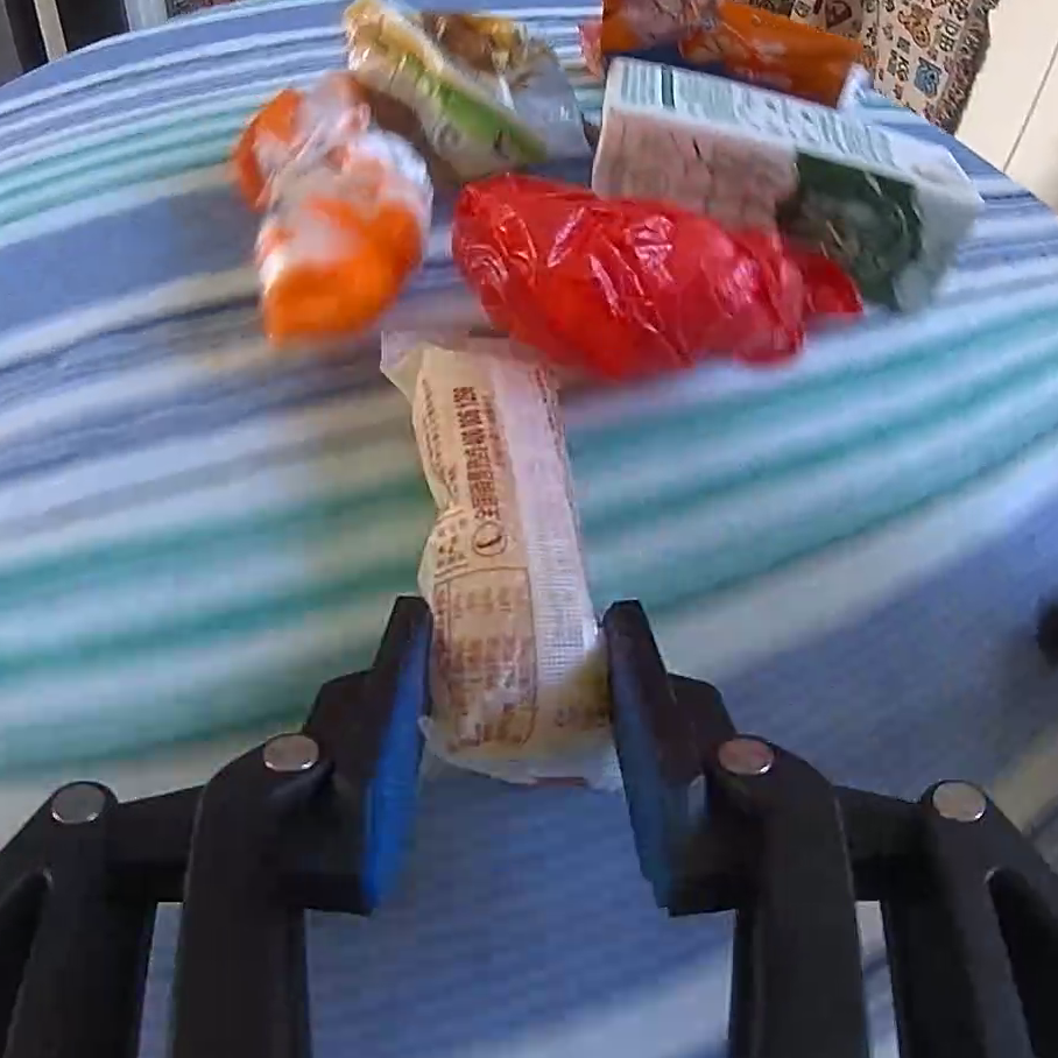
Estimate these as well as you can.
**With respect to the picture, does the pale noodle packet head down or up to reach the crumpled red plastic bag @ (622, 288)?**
up

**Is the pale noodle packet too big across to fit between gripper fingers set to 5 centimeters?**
Nope

